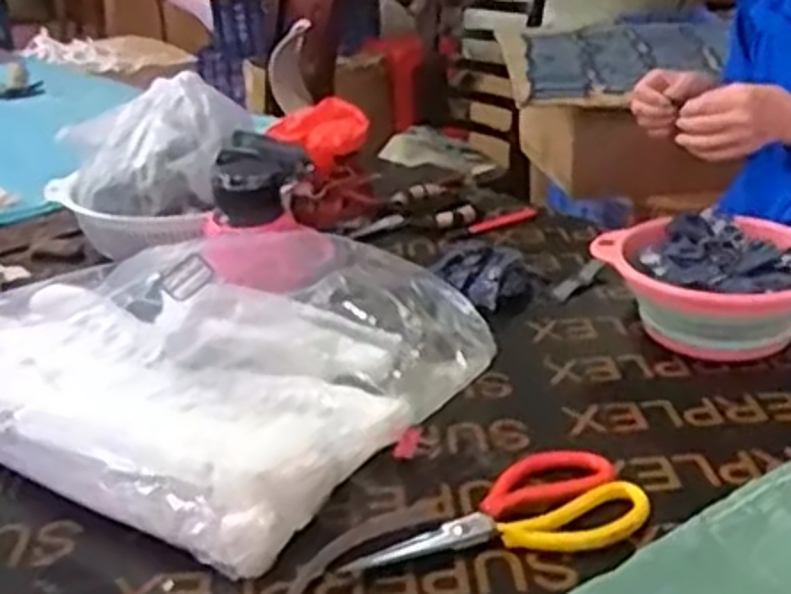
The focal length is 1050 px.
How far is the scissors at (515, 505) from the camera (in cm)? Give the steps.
Edge pixels: (350, 562), (633, 535)
Actual span parallel to the image plane ~ 19.2 cm
Span in the image = sqrt((633 - 350)**2 + (562 - 535)**2) = 284 px
Distance = focal length * actual span / span in the image = 1050 * 19.2 / 284 = 71.0 cm
